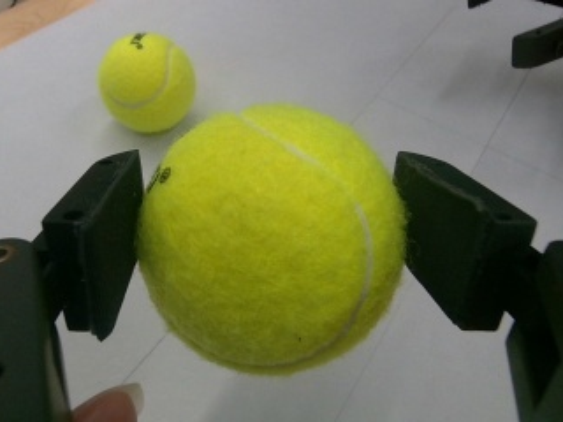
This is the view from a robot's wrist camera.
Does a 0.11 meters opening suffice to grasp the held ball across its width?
Yes
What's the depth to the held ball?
Roughly 0.082 meters from the viewpoint.
